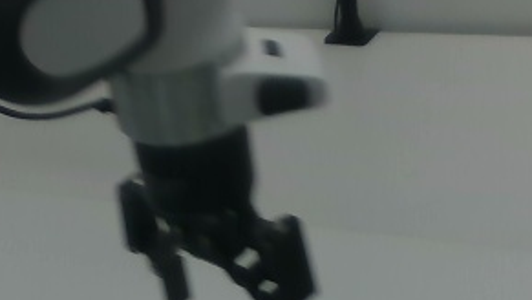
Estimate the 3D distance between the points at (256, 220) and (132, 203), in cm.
10.2
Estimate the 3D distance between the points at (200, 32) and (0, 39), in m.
0.121
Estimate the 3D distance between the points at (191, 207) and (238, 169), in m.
0.037
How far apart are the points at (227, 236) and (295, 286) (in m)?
0.054
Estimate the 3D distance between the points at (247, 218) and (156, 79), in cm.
12.1
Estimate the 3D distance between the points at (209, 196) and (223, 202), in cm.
1.1
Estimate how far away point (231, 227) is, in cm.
69.8
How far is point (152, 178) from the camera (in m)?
0.681
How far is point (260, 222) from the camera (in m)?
0.696
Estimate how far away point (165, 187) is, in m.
0.679
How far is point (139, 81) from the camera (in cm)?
62.8
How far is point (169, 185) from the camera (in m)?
0.675
